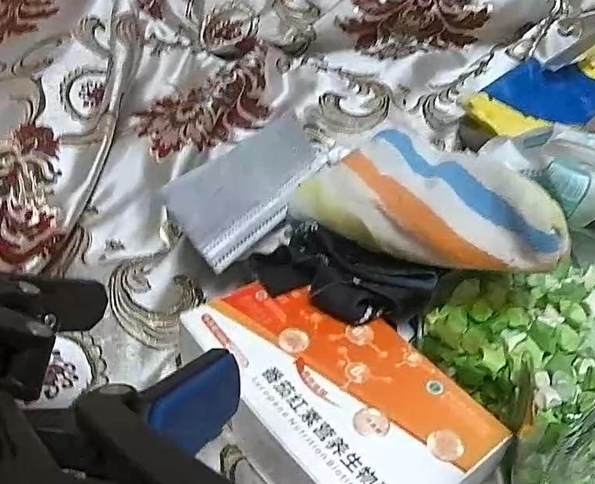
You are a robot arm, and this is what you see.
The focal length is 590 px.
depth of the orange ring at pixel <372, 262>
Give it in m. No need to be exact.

Not in view.

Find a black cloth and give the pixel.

<342, 278>

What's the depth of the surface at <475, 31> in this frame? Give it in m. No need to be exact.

~0.58 m.

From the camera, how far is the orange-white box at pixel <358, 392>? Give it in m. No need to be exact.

~0.22 m.

